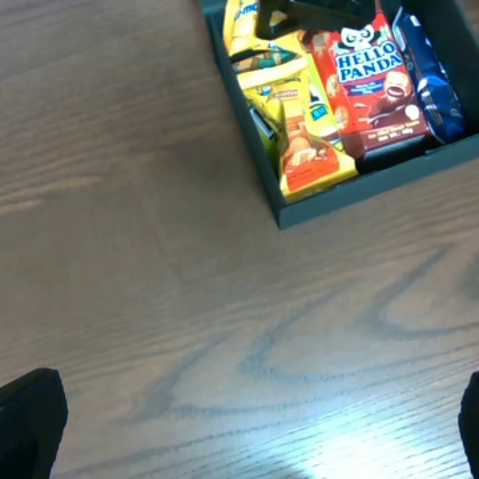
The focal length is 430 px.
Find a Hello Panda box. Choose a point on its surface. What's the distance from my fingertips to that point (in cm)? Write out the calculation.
Where the fingertips would meet: pixel (255, 393), depth: about 9.5 cm
Hello Panda box: pixel (381, 121), depth: about 36.8 cm
Forward = object depth - fingertip depth = 36.8 - 9.5 = 27.3 cm
Right of the fingertips: about 10.5 cm
Down from the fingertips: about -13.5 cm
Distance = sqrt(forward^2 + right^2 + down^2) = sqrt(27.3^2 + 10.5^2 + (-13.5)^2) = 32.2 cm
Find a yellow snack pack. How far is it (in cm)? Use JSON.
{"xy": [257, 53], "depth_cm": 38.6}
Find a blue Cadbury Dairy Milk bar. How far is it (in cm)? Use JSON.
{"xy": [437, 95], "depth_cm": 38.0}
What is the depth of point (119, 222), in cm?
41.3
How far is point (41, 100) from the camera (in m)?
0.439
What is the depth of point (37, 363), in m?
0.393
